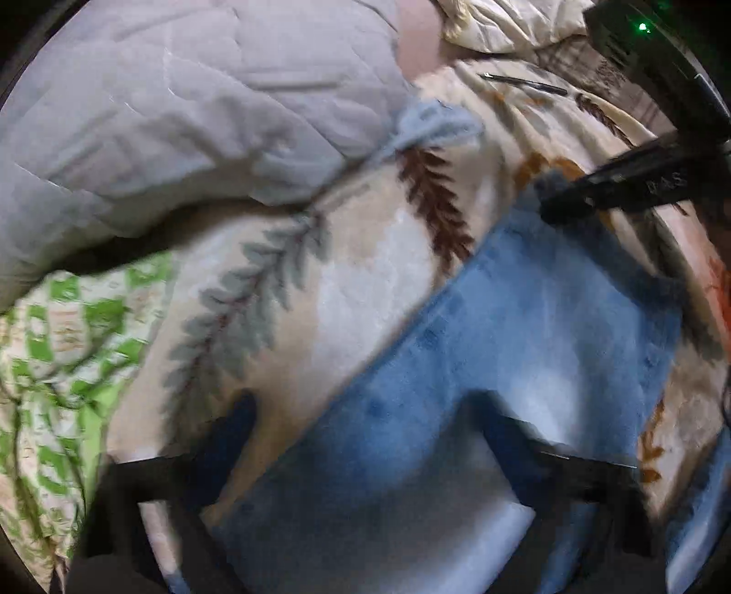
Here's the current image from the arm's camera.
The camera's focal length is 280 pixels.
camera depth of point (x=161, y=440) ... 5.2 inches.
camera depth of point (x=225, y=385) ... 5.6 inches.
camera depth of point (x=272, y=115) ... 5.5 inches.
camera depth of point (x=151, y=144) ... 4.6 inches.
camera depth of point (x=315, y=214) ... 7.1 inches.
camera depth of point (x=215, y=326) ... 6.2 inches.
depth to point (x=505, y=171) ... 7.0 inches.
